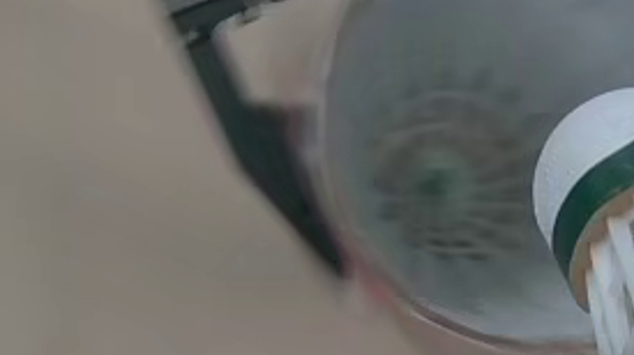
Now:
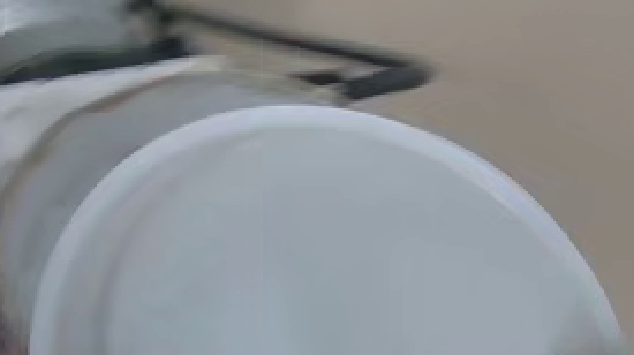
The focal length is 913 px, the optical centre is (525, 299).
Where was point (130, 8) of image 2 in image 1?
moved
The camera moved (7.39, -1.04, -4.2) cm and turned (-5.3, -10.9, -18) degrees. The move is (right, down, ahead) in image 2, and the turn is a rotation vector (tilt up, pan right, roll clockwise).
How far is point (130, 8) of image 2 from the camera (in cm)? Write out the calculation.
In image 1: it moved, so can't triangulate
Estimated depth ≈ 24.6 cm
